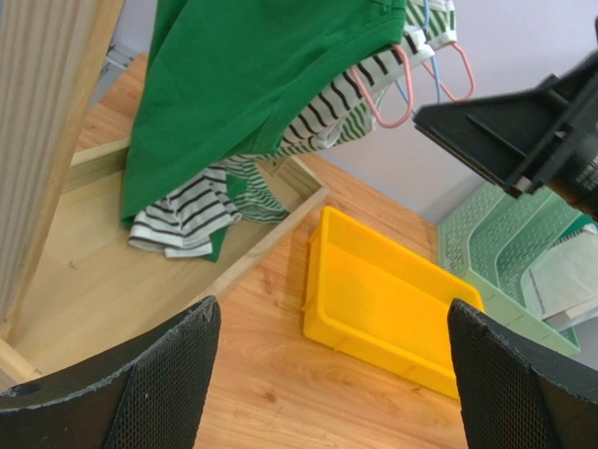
- Please report the left/right offset of the green cloth seen at 249,55 from the gripper.
- Left 0.088 meters
- After a 0.51 meters push forward along its pointing axis, is the end effector still shy of the green cloth seen at 249,55? True or false?
- False
